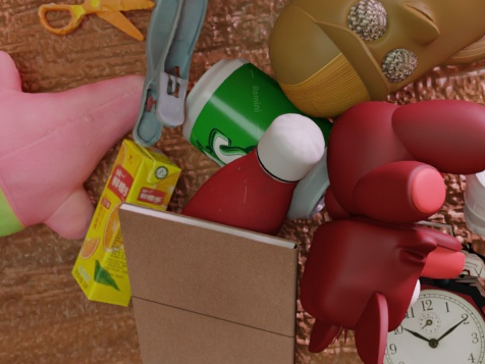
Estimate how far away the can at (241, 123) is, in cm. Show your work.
Edges: (193, 86), (327, 188)
Physical span ≈ 14.3 cm
Apparent span = sqrt((327 - 193)^2 + (188 - 86)^2) = 168 px
Focal length ≈ 930 px
Distance from the camera = focal length * physical span / apparent span = 930 * 14.3 / 168 = 79.2 cm
